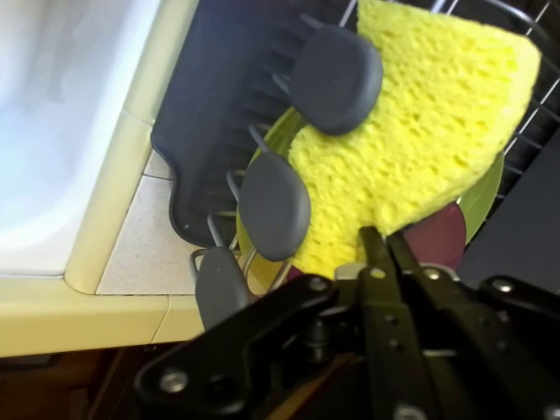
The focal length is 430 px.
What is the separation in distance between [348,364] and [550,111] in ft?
1.32

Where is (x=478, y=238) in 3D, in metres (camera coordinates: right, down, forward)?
(0.216, 0.031, 0.456)

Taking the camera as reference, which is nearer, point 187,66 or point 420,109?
point 420,109

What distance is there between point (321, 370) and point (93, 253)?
0.24 meters

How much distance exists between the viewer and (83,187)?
0.30 metres

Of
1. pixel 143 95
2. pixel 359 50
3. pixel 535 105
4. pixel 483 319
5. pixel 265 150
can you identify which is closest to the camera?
pixel 483 319

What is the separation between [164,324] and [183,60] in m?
0.23

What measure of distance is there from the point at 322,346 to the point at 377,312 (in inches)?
1.19

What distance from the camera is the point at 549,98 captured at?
37.9 centimetres

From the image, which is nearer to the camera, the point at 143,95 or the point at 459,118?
the point at 459,118

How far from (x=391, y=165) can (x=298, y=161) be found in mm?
46

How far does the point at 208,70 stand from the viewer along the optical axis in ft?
0.80

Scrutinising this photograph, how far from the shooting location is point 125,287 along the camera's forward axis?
13.37 inches

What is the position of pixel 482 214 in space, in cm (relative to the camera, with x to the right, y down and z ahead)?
(14.6, 0.4, 30.1)

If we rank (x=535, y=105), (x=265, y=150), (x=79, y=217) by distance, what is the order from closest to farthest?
(x=265, y=150)
(x=79, y=217)
(x=535, y=105)

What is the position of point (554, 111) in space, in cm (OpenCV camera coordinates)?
(26.0, -9.4, 39.3)

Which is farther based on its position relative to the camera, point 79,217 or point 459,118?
point 79,217

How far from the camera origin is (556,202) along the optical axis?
0.39 meters

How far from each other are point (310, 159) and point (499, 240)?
1.097ft

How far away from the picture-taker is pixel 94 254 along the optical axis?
316mm

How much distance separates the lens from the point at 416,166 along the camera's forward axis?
14.7 cm

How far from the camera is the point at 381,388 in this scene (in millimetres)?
73

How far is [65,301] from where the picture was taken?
31.7cm
